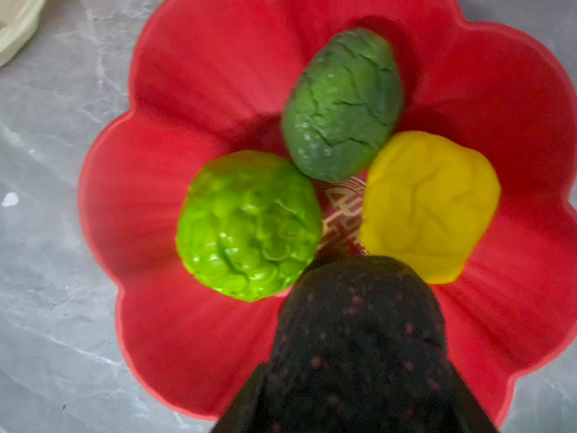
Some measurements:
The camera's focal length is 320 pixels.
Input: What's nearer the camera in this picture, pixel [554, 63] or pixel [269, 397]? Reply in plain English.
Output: That would be pixel [269, 397].
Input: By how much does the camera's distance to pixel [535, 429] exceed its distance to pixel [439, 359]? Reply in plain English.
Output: 0.119 metres, approximately.
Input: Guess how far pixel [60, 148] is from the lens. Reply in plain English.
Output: Close to 0.243 metres.
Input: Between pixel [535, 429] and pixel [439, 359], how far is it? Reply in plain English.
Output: I'd say 0.203 metres.
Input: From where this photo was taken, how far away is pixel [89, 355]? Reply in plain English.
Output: 0.273 metres, roughly.
